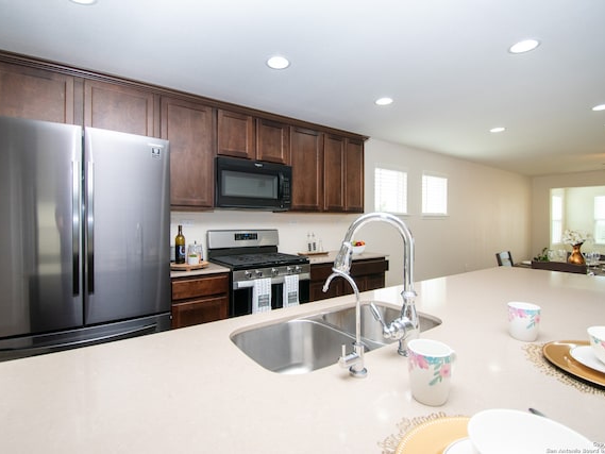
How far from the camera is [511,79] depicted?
2.49m

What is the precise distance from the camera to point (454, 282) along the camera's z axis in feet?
6.56

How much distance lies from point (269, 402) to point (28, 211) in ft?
5.95

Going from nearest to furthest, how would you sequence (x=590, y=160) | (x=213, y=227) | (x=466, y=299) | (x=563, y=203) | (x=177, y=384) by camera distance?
(x=177, y=384) → (x=466, y=299) → (x=213, y=227) → (x=590, y=160) → (x=563, y=203)

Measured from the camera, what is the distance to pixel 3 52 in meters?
1.93

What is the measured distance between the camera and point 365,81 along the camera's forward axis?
2501 millimetres

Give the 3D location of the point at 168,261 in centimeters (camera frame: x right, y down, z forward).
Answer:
(-95, 24, 214)

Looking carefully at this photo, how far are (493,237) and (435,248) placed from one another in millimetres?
2339

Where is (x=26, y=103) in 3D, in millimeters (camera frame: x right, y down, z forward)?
(-1832, -817, 1993)

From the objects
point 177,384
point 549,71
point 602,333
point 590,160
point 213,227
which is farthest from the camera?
point 590,160

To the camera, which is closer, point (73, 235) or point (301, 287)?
point (73, 235)

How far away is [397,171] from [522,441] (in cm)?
451

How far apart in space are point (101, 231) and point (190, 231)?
1123mm

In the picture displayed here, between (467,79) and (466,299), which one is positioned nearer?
(466,299)

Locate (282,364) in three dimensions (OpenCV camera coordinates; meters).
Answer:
(-0.08, 0.56, 1.25)

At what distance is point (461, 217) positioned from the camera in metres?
5.85

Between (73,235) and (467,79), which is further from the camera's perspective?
(467,79)

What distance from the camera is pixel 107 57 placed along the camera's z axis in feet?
6.82

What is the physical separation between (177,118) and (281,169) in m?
1.07

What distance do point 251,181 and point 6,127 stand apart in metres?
1.74

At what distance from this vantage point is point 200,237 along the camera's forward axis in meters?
3.04

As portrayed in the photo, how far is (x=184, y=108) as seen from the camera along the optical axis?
263 cm

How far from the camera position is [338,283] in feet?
11.0
